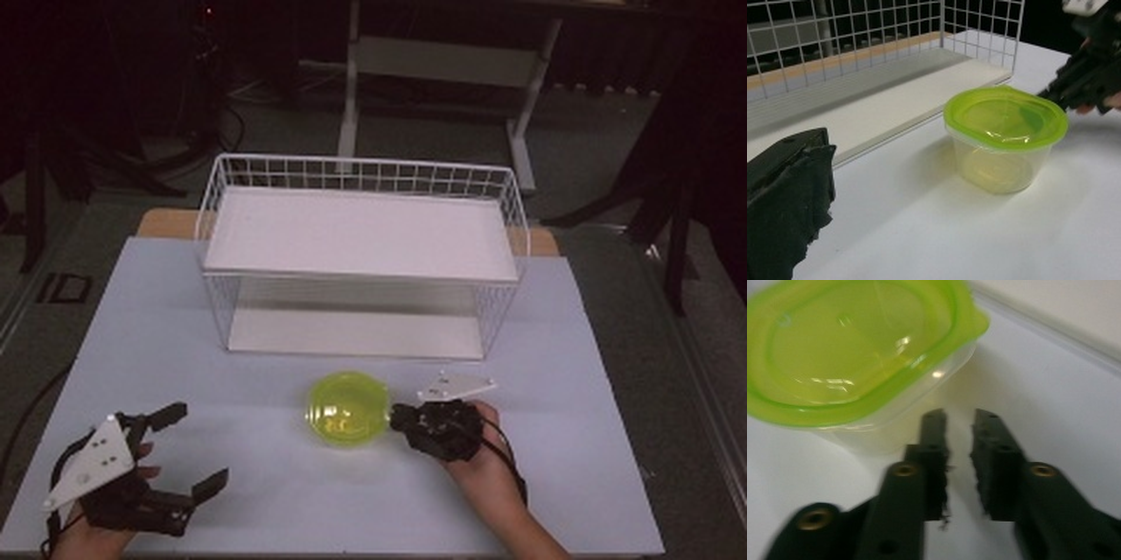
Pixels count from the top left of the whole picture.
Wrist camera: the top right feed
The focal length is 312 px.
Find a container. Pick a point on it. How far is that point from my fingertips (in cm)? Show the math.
Where the fingertips would meet: pixel (981, 151), depth: about 11.4 cm
Container: pixel (1005, 120), depth: about 27.8 cm
Ahead = object depth - fingertip depth = 27.8 - 11.4 = 16.4 cm
Right of the fingertips: about 3.6 cm
Down from the fingertips: about -1.7 cm
Distance = sqrt(ahead^2 + right^2 + down^2) = sqrt(16.4^2 + 3.6^2 + (-1.7)^2) = 16.9 cm
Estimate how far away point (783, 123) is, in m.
0.326
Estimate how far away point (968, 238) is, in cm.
23.3
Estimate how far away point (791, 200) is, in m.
0.069
